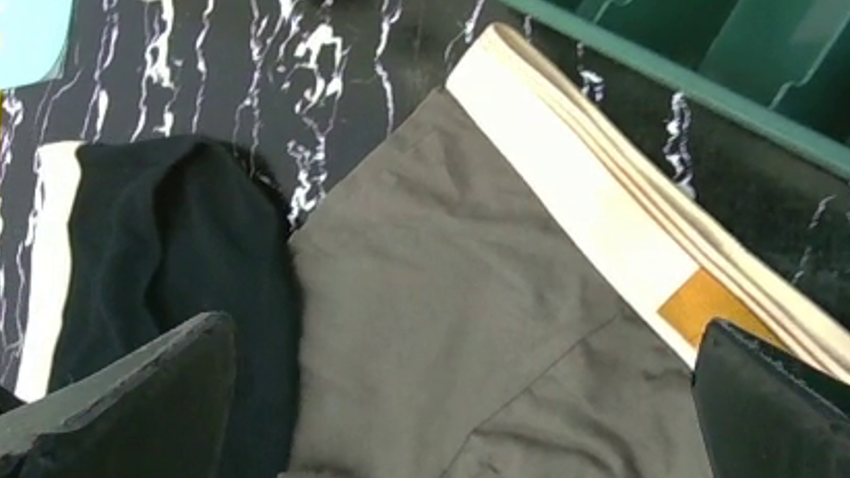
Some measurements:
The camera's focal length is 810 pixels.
the black cloth located at (178,236) fingertip range ... 323 mm.
